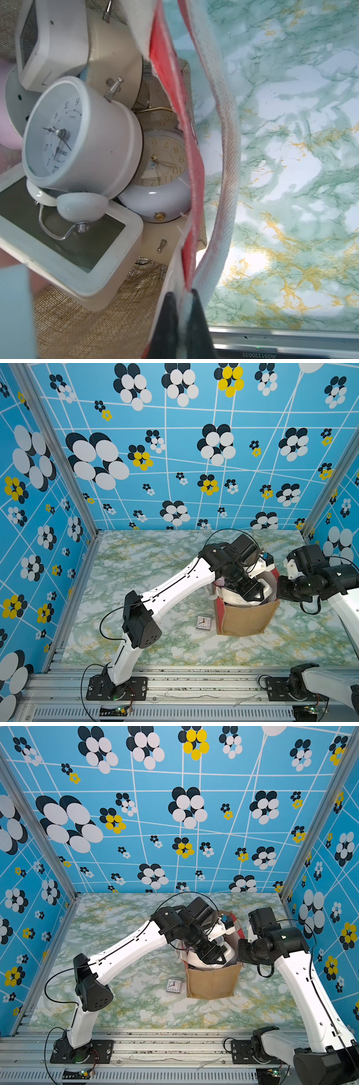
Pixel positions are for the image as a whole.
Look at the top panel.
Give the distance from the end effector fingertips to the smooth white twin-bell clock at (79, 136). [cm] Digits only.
10.7
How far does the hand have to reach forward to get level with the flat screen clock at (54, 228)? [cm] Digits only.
7.2
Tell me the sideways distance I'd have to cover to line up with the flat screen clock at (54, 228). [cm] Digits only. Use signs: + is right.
-9.1
